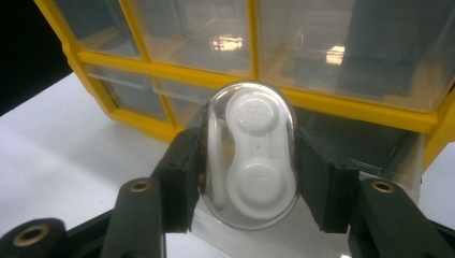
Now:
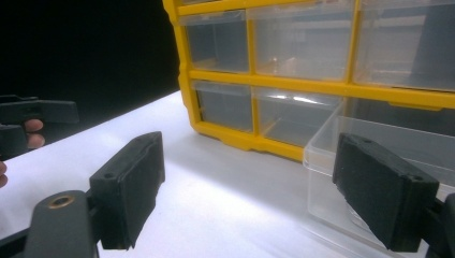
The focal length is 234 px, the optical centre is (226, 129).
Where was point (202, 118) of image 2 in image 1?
[116, 105]
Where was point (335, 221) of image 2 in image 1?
[240, 257]
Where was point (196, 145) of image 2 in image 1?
[115, 139]
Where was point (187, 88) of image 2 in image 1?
[83, 74]
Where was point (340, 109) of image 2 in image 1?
hidden
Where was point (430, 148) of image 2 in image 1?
hidden
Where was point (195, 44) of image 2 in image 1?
[70, 17]
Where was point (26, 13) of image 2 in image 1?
out of view
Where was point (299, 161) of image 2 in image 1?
hidden
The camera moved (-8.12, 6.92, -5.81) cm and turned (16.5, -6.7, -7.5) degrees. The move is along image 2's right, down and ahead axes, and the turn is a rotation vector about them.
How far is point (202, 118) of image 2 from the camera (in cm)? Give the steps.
In image 1: (116, 105)
Lens distortion: small
Corrected for the turn = (116, 105) rotated by (-16.5, 6.7, 7.5) degrees = (147, 160)
Shift in x = 147 - 202 = -55 px
Pixels from centre = 147 - 226 = -79 px
Depth = (focal length × move right - pixels from centre × move ahead) / shift = (234 × (-8.12) - (-79) × (-5.81)) / (-55) = (-1900.08 - 458.99) / (-55) = -2359.07 / (-55) = 42.9 cm
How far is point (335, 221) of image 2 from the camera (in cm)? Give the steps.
In image 1: (240, 257)
Lens distortion: small
Corrected for the turn = (240, 257) rotated by (-16.5, 6.7, 7.5) degrees = (248, 370)
Shift in y = 370 - 221 = 149 px
Pixels from centre = 370 - 129 = 241 px
Depth = (focal length × move down - pixels from centre × move ahead) / shift = (234 × 6.92 - 241 × (-5.81)) / 149 = (1619.28 - (-1400.21)) / 149 = 3019.49 / 149 = 20.3 cm
